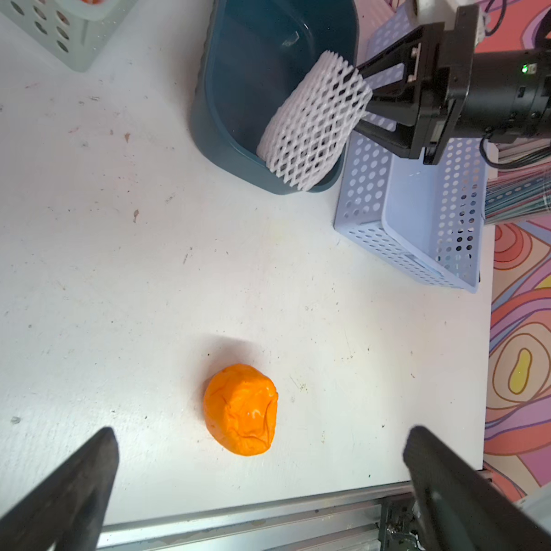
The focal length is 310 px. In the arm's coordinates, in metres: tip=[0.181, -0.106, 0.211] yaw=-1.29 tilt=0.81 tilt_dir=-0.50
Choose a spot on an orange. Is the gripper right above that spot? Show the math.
Orange: at (239, 402)
Going straight down, the gripper lands at: (118, 351)
Gap right in the picture ≈ 0.086 m
Gap up in the picture ≈ -0.042 m
Picture right, in the arm's axes = (cos(yaw), sin(yaw)) = (cos(-1.29), sin(-1.29)) = (0.277, -0.961)
Picture up, in the arm's axes = (-sin(yaw), cos(yaw)) = (0.961, 0.277)
Move = gap right × picture right + gap up × picture up = 0.086 × (0.277, -0.961) + (-0.042) × (0.961, 0.277) = (-0.017, -0.094) m
Goal = tip + move = (0.181, -0.106) + (-0.017, -0.094) = (0.164, -0.200) m
Distance to move = √((-0.017)² + (-0.094)²) = 0.096 m
Lined up (within 0.02 m)? 0.096 ≥ 0.02, so no
